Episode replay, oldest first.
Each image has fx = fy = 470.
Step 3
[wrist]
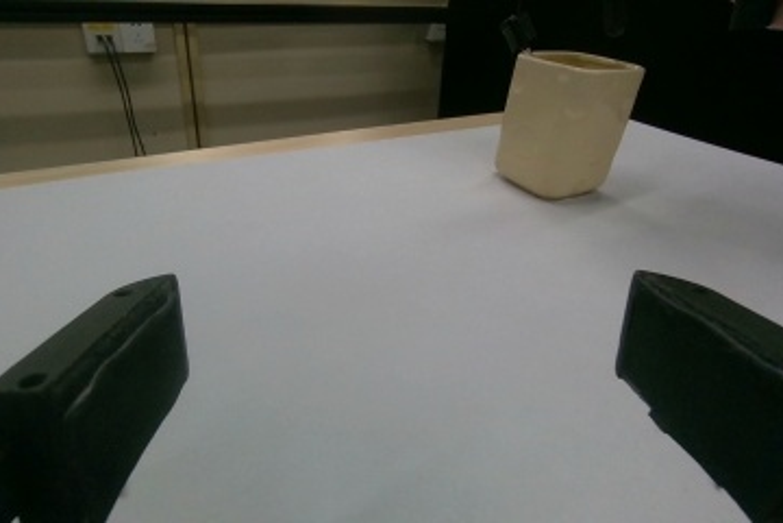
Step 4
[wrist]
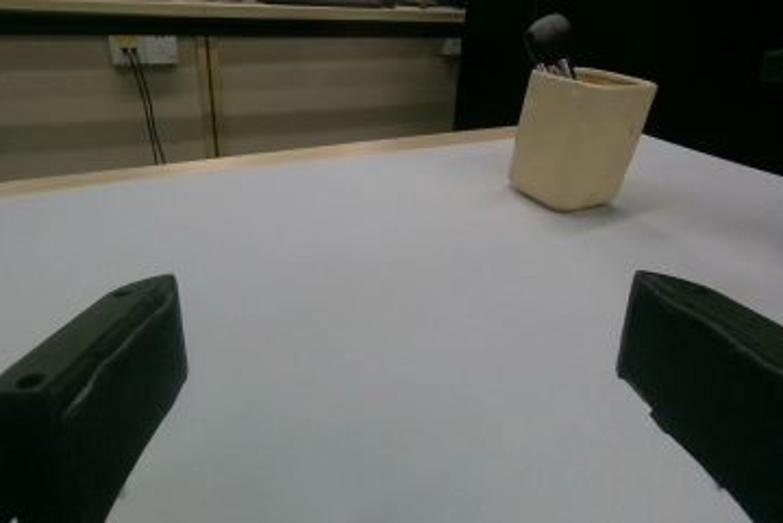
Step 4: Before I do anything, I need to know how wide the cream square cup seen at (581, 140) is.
10.0 centimeters

